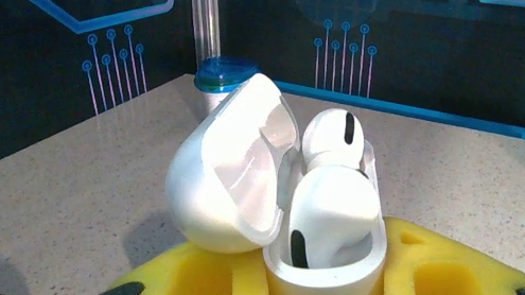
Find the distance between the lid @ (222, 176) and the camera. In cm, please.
Approximately 6.5 cm.
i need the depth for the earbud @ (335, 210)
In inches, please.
The depth is 2.6 in.
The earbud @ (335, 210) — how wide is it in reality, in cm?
1.5 cm, roughly.
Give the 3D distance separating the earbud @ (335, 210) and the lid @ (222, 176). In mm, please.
My estimate is 19 mm.
